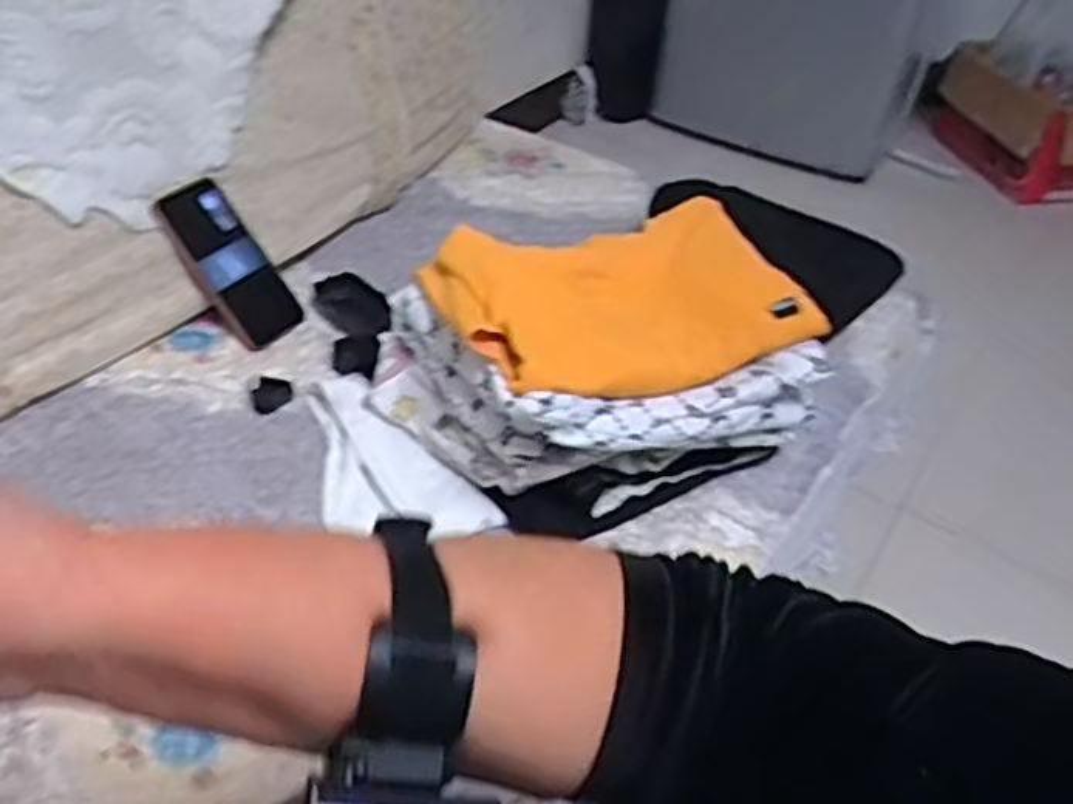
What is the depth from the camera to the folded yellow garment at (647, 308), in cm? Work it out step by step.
Edges: (448, 324), (794, 280)
Real span across the line of sight ≈ 27.1 cm
Span in pixels = √((794 − 448)² + (324 − 280)²) = 349 px
Focal length ≈ 960 px
Depth = focal length × real span / span in pixels = 960 × 27.1 / 349 = 74.5 cm
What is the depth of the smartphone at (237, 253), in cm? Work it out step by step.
Edges: (174, 190), (277, 339)
Real span across the line of sight ≈ 16.7 cm
Span in pixels = √((277 − 174)² + (339 − 190)²) = 181 px
Depth = focal length × real span / span in pixels = 960 × 16.7 / 181 = 88.6 cm
